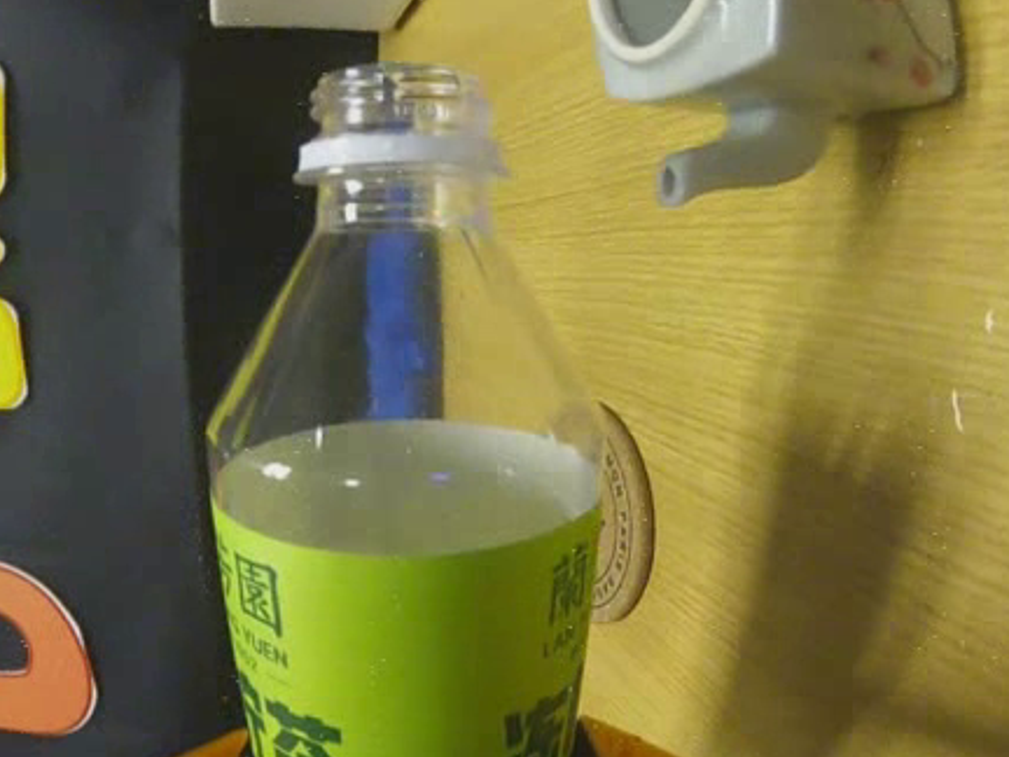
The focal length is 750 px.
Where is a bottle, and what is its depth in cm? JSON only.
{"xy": [409, 419], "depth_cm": 9.1}
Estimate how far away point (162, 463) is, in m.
0.61
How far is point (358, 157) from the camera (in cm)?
9.2
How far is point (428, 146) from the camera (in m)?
0.09
